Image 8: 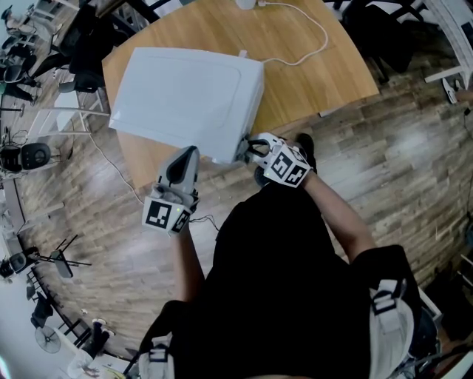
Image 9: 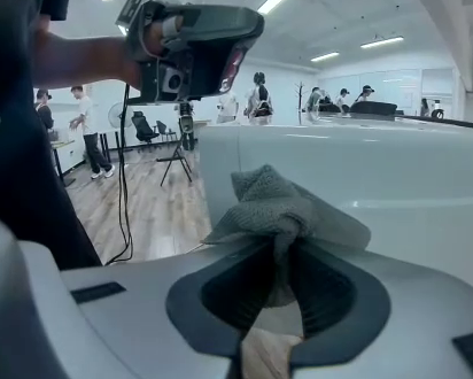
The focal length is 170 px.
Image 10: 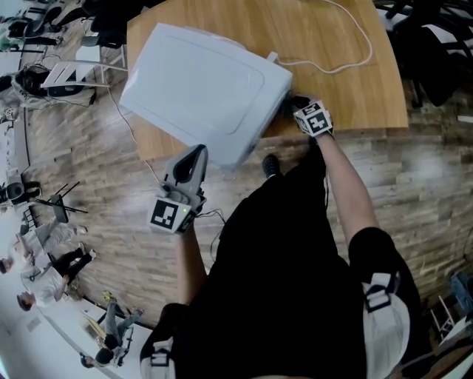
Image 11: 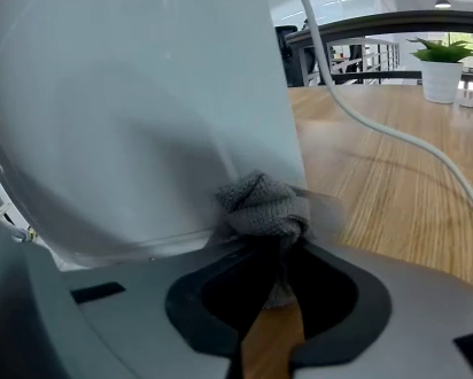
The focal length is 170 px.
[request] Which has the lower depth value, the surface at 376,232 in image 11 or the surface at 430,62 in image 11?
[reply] The surface at 376,232 in image 11, it seems.
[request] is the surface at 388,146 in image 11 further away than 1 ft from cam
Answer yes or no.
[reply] No
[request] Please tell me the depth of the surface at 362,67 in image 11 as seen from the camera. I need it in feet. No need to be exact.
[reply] That's 4 ft.
